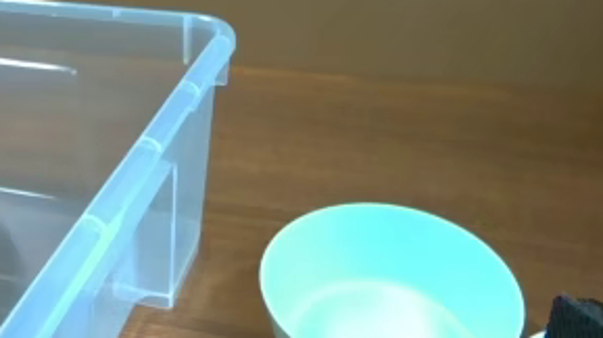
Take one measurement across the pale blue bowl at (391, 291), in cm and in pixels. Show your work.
Physical span: about 11.5 cm
Edges: (262, 282), (520, 332)
Apparent span = sqrt((520 - 262)^2 + (332 - 282)^2) = 263 px
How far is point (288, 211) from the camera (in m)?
0.44
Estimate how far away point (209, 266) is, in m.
0.39
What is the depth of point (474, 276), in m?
0.34
